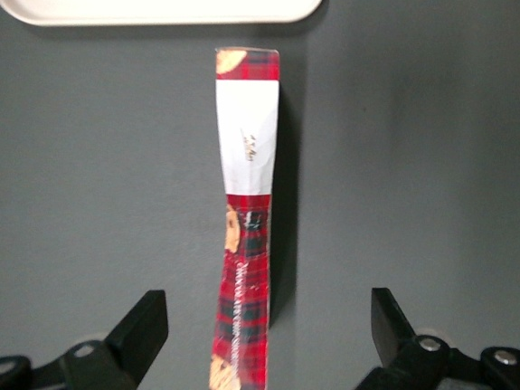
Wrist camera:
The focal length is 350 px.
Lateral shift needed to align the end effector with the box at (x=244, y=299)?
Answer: Left by 1.8 centimeters
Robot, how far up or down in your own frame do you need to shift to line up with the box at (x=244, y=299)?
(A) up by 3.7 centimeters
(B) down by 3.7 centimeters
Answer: B
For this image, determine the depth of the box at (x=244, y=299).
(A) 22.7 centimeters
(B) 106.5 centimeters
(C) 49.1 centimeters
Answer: A
